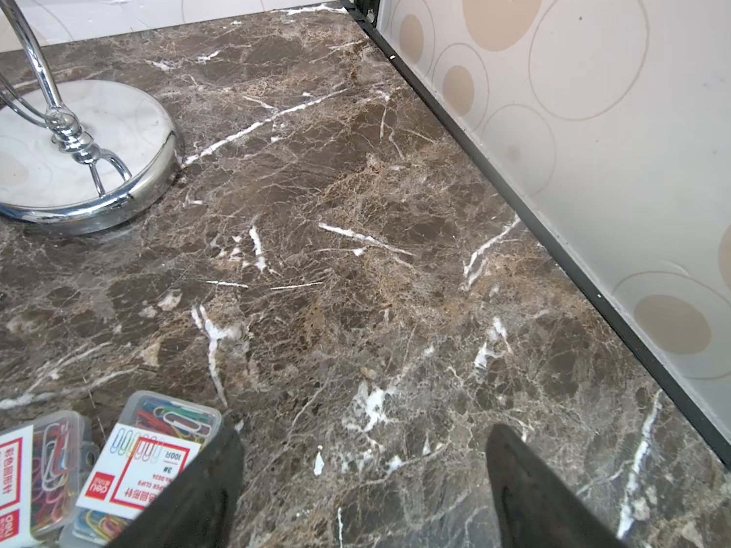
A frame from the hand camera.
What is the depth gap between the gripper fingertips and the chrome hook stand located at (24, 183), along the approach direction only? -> 17.2 cm.
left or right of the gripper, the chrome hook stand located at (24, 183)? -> Left.
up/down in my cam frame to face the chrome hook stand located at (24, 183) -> Up.
